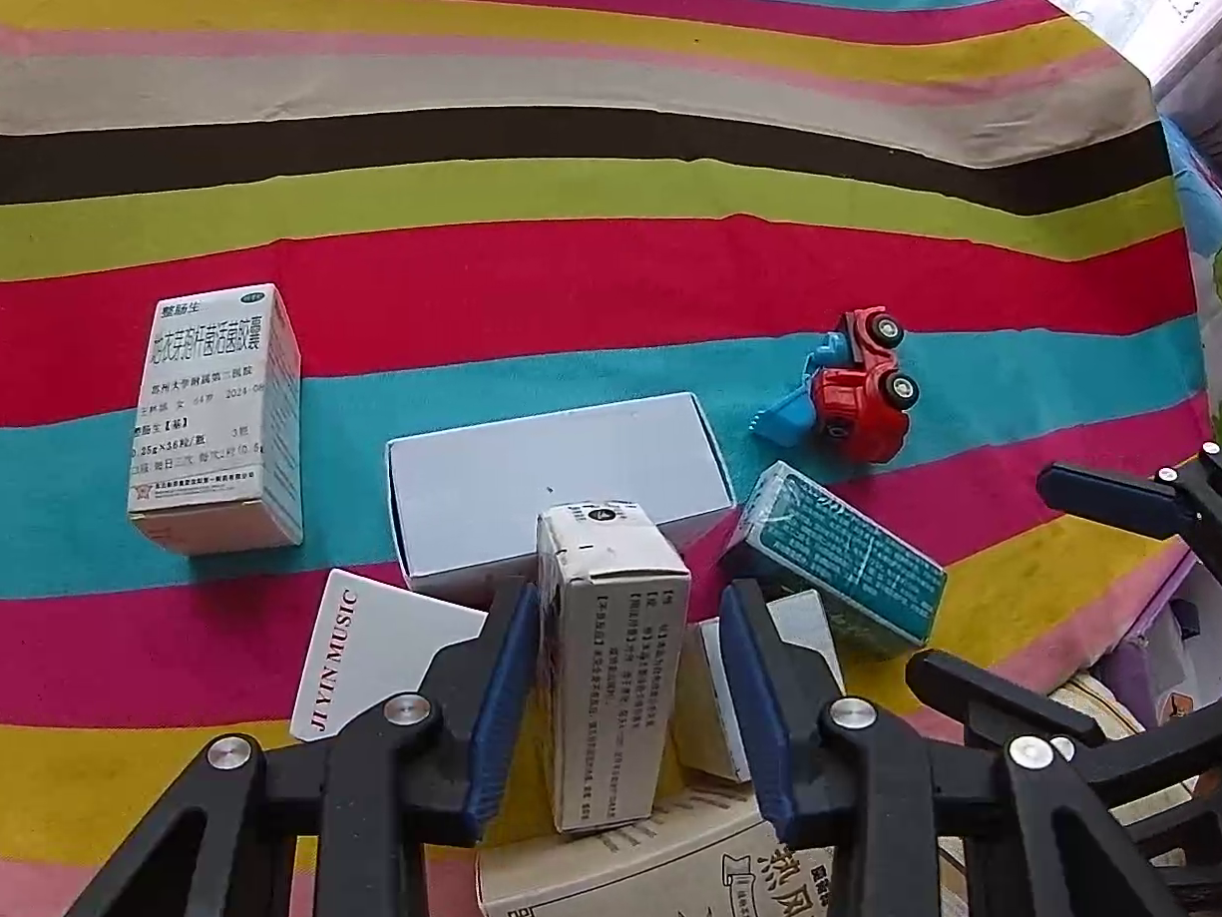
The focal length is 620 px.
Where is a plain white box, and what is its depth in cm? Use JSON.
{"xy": [558, 481], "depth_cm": 14.5}
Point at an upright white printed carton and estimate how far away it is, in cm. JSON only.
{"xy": [607, 660], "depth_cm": 10.9}
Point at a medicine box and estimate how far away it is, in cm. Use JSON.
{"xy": [222, 422], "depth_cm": 13.0}
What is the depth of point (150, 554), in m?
0.14
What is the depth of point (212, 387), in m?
0.13
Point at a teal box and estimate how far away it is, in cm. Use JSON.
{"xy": [847, 560], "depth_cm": 16.9}
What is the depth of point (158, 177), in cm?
19.6
